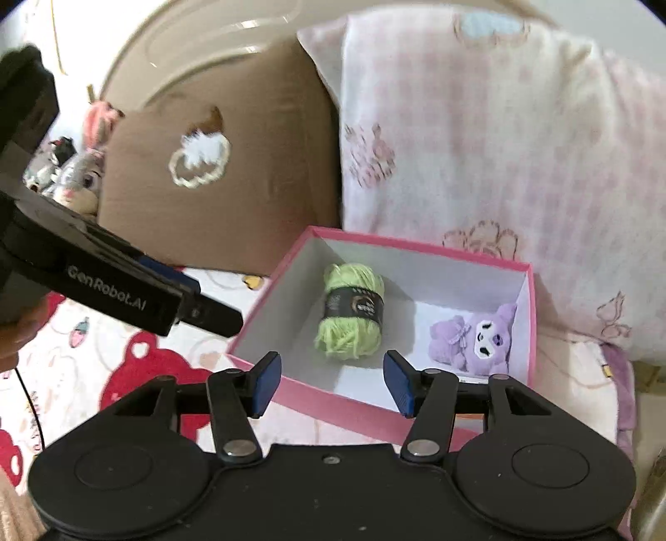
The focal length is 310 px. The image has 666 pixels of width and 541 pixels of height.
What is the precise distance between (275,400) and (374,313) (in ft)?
0.53

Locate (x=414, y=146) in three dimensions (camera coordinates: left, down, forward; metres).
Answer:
(-0.091, -0.153, 0.300)

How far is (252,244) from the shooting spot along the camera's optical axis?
46.1 centimetres

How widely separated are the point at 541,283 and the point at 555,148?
6.44 inches

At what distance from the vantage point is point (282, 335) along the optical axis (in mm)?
386

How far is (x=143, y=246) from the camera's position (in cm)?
55.8

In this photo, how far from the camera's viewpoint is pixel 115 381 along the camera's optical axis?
0.41 meters

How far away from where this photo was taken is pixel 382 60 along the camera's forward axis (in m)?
0.26

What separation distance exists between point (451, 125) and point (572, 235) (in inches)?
7.25

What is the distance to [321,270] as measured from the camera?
456 mm

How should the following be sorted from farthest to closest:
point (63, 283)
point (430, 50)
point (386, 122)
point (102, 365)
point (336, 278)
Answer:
point (102, 365) → point (336, 278) → point (386, 122) → point (430, 50) → point (63, 283)

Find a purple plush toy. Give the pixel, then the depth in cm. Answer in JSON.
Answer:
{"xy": [472, 339], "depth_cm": 33.4}

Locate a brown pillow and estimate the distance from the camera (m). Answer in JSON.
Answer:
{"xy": [216, 167], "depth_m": 0.409}

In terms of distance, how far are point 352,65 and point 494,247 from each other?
0.27 m

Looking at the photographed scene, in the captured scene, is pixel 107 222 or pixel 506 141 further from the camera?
pixel 107 222

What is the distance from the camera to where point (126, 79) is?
51.6 centimetres

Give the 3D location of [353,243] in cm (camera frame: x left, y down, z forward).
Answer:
(-3.0, -5.8, 39.5)

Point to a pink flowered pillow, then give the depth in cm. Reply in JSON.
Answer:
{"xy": [499, 125], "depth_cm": 24.6}

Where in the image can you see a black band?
(352,314)

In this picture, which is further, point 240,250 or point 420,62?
point 240,250

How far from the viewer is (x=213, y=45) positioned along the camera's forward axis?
0.40m
